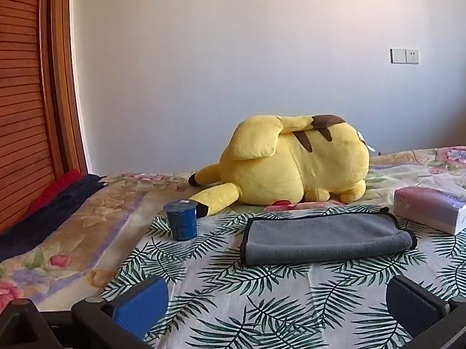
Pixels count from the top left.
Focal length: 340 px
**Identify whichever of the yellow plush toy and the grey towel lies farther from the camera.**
That's the yellow plush toy.

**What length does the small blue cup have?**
Approximately 0.077 meters.

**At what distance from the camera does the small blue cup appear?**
Roughly 0.601 meters from the viewpoint.

